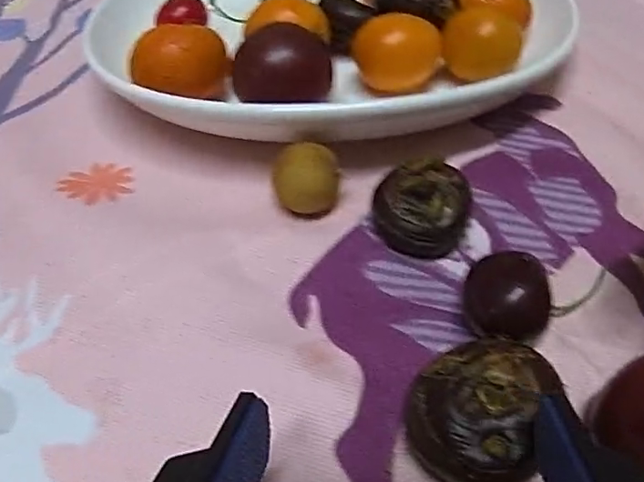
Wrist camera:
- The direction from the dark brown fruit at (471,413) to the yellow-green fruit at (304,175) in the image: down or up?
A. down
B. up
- B. up
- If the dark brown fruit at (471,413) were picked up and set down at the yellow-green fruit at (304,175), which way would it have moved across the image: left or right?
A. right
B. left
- B. left
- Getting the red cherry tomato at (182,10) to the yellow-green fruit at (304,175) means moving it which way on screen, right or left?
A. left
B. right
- B. right
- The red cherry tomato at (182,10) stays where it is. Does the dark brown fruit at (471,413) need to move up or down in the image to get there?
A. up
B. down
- A. up
